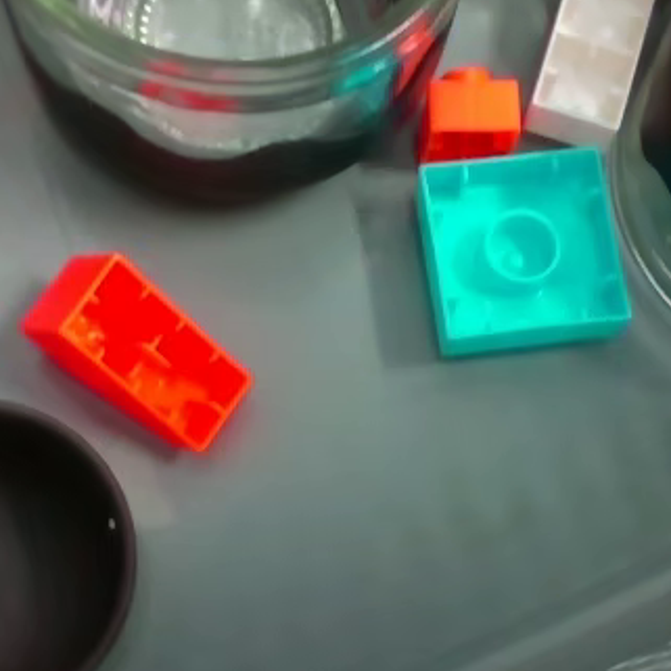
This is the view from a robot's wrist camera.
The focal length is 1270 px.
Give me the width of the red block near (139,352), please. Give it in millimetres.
19 millimetres
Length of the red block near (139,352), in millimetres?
35 millimetres
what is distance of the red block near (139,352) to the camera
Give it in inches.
8.1 inches
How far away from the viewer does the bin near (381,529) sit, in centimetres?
21.3 centimetres
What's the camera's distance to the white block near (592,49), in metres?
0.222 metres
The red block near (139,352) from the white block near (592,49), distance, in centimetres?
9.5 centimetres
